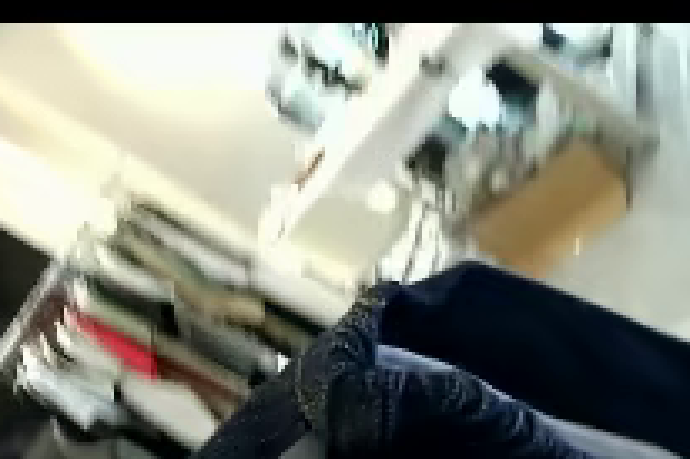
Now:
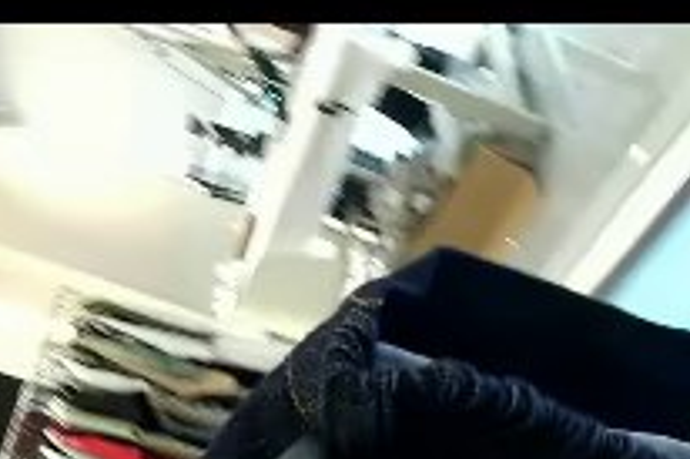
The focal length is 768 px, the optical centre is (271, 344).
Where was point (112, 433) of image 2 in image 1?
[129, 331]
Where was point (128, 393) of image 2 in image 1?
[155, 300]
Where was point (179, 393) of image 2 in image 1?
[205, 309]
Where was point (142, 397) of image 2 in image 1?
[168, 306]
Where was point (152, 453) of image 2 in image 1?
[164, 366]
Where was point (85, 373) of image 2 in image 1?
[116, 270]
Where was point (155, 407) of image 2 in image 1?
[179, 316]
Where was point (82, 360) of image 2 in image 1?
[114, 254]
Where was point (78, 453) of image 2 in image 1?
[91, 349]
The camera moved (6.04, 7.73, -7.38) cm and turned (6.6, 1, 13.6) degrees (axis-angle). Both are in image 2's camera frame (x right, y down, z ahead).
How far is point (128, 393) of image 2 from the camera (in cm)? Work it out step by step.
Match in image 1: (155, 300)
Lens distortion: small
With the camera's turn undone = (155, 300) rotated by (-6.6, -1, -13.6) degrees = (144, 418)
Parallax in y = 418 - 393 = 25 px
Pixels from centre = 418 - 344 = 74 px
Depth = (focal length * move down - pixels from centre * move ahead) / parallax = (768 * 7.73 - 74 * (-7.38)) / 25 = (5936.64 - (-546.12)) / 25 = 6482.76 / 25 = 259.3 cm
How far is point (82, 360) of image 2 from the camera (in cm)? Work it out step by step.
Match in image 1: (114, 254)
Lens distortion: small
With the camera's turn undone = (114, 254) rotated by (-6.6, -1, -13.6) degrees = (94, 383)
Parallax in y = 383 - 360 = 23 px
Pixels from centre = 383 - 344 = 39 px
Depth = (focal length * move down - pixels from centre * move ahead) / parallax = (768 * 7.73 - 39 * (-7.38)) / 23 = (5936.64 - (-287.82)) / 23 = 6224.46 / 23 = 270.6 cm
